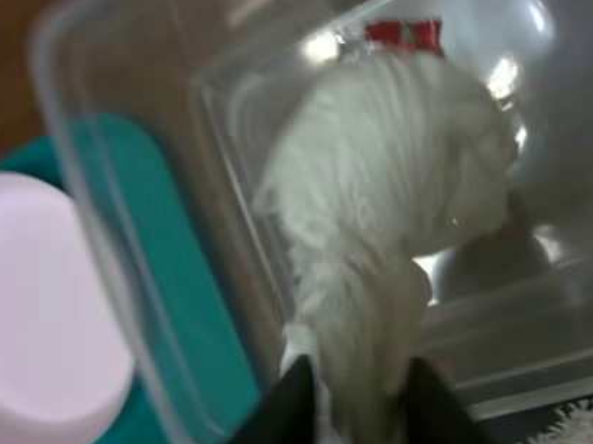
The range from the camera to the plate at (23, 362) is 32 centimeters.
The fingertips would come level with the red wrapper after a forward move of 18 centimeters.
In the plane normal to the approach direction, the tool must move to align with the red wrapper by 2 centimeters right and 5 centimeters up.
The off-center distance of the plate from the gripper centerline is 23 centimeters left.
